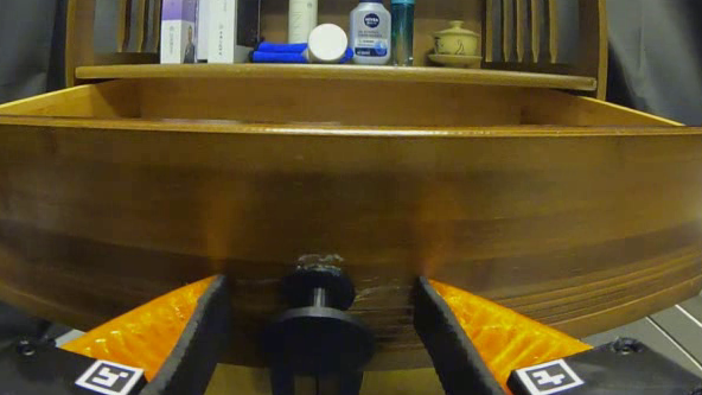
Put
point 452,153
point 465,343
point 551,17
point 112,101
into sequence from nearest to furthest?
point 465,343 < point 452,153 < point 112,101 < point 551,17

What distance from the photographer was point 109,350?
8.9cm

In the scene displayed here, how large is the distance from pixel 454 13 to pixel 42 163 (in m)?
0.66

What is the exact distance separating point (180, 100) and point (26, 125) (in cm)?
27.0

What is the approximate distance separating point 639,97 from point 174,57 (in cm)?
107.3

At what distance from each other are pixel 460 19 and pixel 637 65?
2.065ft

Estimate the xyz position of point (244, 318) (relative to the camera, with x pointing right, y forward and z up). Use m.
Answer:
(-0.044, 0.157, -0.062)

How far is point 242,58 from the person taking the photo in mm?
472

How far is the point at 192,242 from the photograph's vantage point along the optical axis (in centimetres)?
14.0

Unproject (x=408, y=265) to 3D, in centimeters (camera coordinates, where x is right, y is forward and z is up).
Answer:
(2.2, 14.7, -3.0)

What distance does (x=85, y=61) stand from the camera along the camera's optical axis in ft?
1.03

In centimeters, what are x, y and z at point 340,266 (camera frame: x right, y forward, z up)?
(-0.4, 14.6, -3.0)

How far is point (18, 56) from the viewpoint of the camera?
22.83 inches

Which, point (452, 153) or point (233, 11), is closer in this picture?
point (452, 153)

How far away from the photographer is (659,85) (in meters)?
0.74

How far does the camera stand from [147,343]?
0.320 feet

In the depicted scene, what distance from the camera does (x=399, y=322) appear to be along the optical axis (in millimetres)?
160

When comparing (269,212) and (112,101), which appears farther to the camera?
(112,101)

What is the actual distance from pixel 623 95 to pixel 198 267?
1121 mm

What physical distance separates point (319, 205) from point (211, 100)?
0.29 metres

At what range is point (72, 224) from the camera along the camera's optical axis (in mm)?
136

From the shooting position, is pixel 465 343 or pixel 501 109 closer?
pixel 465 343

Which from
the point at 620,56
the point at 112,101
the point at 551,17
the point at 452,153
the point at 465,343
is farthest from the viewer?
the point at 620,56
